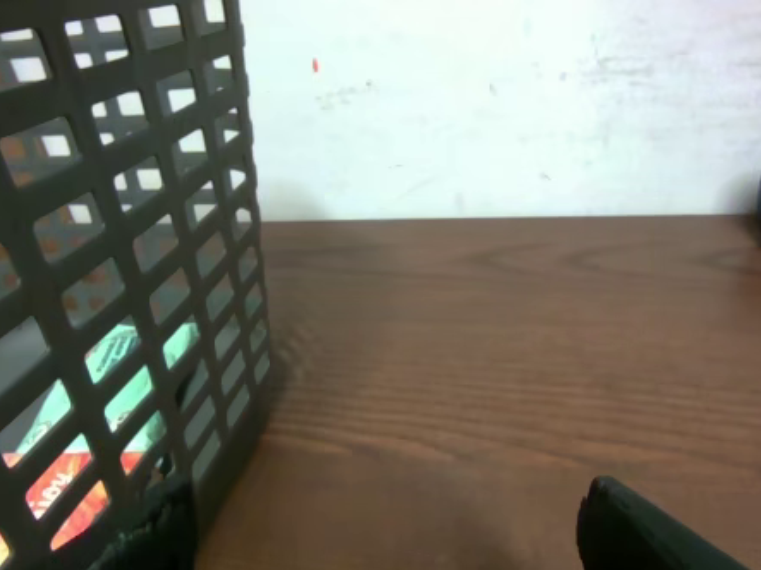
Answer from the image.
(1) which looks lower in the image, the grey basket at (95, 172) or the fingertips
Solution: The fingertips.
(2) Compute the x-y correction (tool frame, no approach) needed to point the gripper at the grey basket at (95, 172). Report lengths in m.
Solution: Left 0.09 metres; up 0.03 metres.
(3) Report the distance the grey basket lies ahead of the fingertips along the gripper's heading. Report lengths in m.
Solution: About 0.10 metres.
